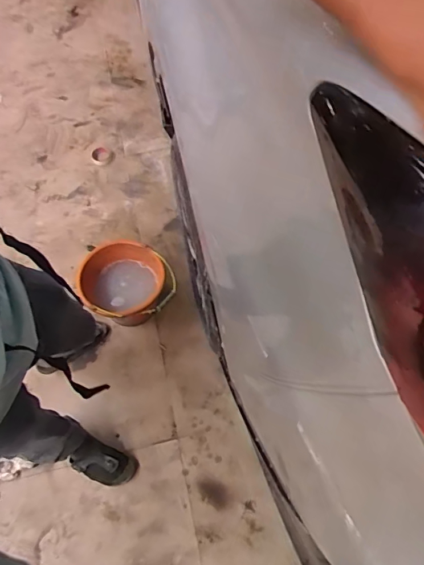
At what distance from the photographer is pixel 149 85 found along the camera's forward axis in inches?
85.84

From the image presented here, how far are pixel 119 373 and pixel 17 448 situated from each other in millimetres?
786

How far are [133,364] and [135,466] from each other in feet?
1.10

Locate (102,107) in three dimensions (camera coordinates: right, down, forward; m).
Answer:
(-0.545, -0.875, 2.156)

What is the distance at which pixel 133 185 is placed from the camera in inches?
74.29

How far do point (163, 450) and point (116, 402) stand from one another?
0.22m

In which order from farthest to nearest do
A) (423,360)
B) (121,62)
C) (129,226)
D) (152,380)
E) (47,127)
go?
1. (121,62)
2. (47,127)
3. (129,226)
4. (152,380)
5. (423,360)

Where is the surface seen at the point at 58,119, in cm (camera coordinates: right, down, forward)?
(-75.4, -79.9, 212.1)

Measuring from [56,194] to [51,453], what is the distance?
3.887 feet

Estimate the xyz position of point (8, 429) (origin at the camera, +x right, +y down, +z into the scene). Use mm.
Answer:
(-327, 236, 695)

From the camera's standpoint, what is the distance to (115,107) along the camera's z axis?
2.15 m

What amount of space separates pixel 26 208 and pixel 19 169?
231mm

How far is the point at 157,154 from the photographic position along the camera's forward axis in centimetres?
201.6

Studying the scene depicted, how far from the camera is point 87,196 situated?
6.108 ft

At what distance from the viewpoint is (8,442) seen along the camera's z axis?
69.7 centimetres

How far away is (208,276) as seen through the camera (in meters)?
0.98

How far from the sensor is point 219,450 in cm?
136.5

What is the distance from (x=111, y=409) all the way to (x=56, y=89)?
5.575 ft

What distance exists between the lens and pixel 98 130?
81.64 inches

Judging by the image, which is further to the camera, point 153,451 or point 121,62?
point 121,62

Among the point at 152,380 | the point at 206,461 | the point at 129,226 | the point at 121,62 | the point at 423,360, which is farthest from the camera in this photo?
the point at 121,62

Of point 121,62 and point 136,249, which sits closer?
point 136,249

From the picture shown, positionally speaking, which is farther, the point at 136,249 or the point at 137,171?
the point at 137,171
